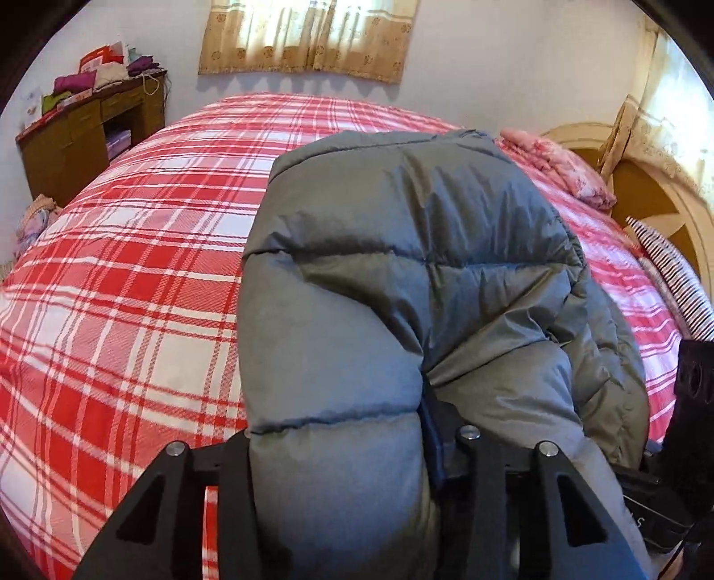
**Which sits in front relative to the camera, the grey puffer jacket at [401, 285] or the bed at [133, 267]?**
The grey puffer jacket

